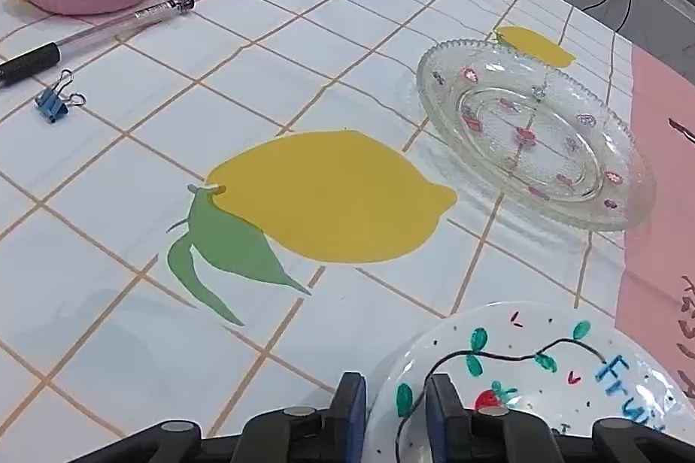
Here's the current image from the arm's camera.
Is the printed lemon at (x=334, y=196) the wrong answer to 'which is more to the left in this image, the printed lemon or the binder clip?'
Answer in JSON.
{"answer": "yes"}

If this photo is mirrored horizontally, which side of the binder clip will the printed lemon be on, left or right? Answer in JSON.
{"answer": "left"}

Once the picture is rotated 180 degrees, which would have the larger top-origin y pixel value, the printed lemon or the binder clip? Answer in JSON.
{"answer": "the binder clip"}

